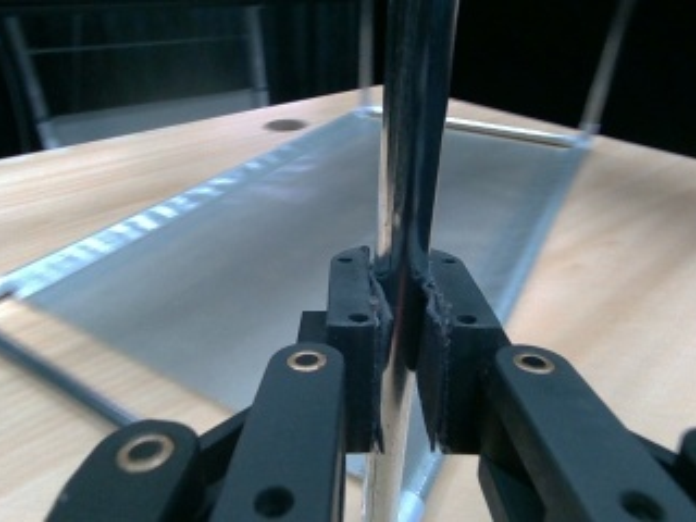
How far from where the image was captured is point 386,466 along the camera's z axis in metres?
0.101

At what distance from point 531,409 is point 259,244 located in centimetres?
28.2

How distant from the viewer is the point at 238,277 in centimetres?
29.4

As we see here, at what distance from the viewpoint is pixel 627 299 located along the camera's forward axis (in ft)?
0.908

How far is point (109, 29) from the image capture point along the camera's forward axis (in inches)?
64.54

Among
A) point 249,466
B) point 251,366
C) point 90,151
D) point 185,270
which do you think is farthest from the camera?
point 90,151

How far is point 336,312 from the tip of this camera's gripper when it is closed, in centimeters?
3.2

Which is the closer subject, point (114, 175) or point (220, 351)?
point (220, 351)

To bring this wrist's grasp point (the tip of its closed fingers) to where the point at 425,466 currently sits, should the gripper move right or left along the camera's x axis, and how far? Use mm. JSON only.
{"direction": "right", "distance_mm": 21}

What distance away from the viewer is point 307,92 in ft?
7.689

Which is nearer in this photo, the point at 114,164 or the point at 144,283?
the point at 144,283

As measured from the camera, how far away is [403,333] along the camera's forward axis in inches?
3.66

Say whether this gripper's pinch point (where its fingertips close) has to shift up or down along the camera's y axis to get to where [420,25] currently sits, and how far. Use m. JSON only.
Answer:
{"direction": "up", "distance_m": 0.038}

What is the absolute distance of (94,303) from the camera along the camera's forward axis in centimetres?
27.0

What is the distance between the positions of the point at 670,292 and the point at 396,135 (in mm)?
277

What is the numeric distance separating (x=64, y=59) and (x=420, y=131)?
1.904 meters

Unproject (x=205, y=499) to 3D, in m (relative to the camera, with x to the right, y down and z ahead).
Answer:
(-0.019, 0.031, 0.061)

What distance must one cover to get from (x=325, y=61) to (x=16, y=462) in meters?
2.383

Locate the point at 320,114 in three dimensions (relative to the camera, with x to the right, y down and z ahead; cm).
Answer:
(-3.5, -18.8, 60.6)

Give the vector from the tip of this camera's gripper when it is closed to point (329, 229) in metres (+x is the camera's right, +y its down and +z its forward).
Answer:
(-0.023, -0.025, 0.235)

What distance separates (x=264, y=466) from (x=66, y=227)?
359 mm

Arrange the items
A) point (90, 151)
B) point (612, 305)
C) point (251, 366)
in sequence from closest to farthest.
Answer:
point (251, 366), point (612, 305), point (90, 151)

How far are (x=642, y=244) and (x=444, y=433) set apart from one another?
0.317 m

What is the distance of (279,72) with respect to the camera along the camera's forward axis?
2187 mm

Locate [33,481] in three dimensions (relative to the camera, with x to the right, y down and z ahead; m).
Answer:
(-0.120, 0.084, 0.177)

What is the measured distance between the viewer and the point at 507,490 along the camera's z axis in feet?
0.219

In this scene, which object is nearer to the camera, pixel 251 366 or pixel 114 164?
pixel 251 366
